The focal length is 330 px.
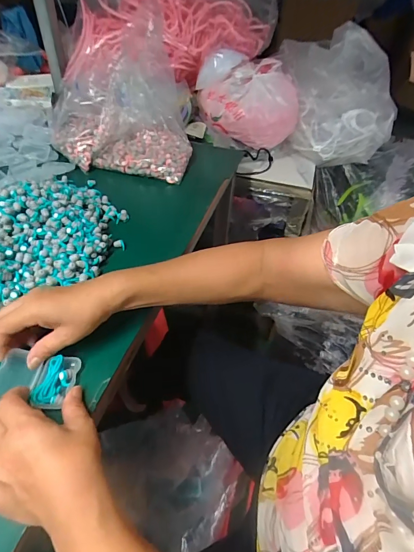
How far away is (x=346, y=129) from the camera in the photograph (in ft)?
2.788

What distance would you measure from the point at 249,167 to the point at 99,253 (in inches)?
22.10

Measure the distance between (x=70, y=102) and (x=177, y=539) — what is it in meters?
0.876

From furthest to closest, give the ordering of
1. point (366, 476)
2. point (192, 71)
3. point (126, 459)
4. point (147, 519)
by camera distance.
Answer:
point (192, 71)
point (126, 459)
point (147, 519)
point (366, 476)

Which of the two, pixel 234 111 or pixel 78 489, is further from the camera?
pixel 234 111

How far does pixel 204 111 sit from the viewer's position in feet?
2.774

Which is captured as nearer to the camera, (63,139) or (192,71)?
(63,139)

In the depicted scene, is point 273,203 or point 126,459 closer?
point 126,459

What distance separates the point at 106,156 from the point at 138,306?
1.410 feet

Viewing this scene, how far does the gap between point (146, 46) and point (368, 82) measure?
636mm

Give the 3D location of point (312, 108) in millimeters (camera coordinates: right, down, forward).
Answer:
(286, -456, 898)

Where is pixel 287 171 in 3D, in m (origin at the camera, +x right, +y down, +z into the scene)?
(0.216, -0.280, 0.883)

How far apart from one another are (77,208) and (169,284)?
23.4 centimetres

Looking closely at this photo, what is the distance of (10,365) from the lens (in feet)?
1.097

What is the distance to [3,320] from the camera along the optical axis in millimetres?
320

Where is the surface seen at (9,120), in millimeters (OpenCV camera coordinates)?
(-415, -327, 695)

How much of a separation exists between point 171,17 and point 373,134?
571 mm

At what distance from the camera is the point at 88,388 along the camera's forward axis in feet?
1.121

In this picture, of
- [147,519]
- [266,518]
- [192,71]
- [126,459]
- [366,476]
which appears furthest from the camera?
[192,71]

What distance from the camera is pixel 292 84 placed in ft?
2.862

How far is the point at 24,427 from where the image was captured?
26.0cm

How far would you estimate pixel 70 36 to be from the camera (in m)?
0.796

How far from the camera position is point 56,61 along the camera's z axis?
0.752 m
